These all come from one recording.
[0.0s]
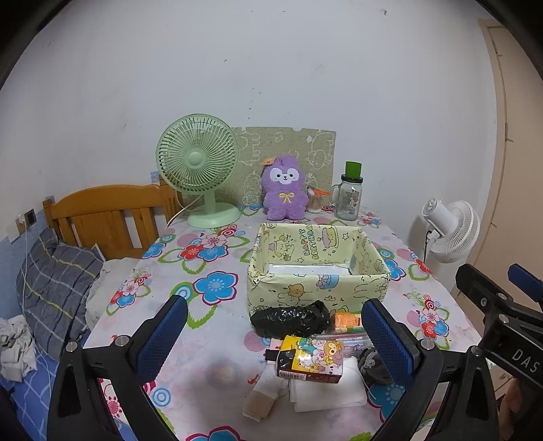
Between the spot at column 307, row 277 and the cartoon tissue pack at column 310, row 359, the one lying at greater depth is the spot at column 307, row 277.
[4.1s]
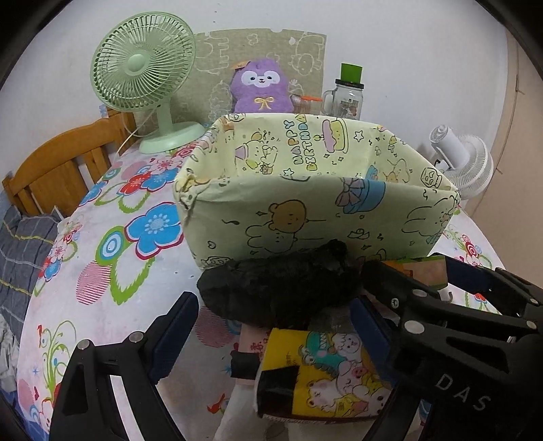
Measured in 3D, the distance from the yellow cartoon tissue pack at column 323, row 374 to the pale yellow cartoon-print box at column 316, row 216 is 8.1 centimetres.
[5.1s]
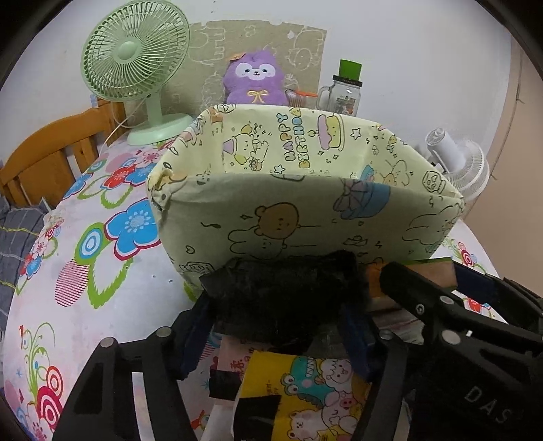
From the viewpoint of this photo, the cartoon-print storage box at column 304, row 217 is 9.1 centimetres away.
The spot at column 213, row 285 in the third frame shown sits 10.1 centimetres from the camera.
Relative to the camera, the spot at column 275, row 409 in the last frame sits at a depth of 6.5 centimetres.
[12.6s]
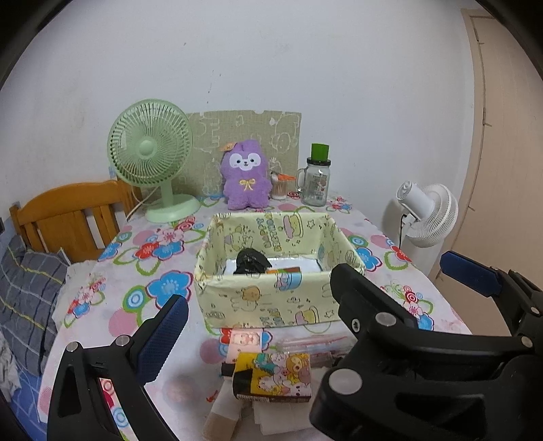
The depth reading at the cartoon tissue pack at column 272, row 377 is 16.3 centimetres.
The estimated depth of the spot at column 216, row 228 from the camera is 30.9 centimetres.
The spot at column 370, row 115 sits 62.3 centimetres from the camera.
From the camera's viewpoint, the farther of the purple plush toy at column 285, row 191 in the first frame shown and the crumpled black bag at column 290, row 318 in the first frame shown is the purple plush toy.
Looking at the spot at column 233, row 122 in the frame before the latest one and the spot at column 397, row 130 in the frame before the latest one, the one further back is the spot at column 397, row 130 in the frame before the latest one.
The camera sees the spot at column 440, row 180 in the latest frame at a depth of 82.8 centimetres.
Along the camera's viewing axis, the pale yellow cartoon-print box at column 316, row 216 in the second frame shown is 11.0 centimetres out.
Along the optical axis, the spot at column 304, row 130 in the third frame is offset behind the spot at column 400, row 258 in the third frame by 6.8 centimetres.
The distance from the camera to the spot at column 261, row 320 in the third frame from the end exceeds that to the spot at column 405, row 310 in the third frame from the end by 5.0 centimetres.
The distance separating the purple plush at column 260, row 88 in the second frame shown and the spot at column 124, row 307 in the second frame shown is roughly 47.2 centimetres.
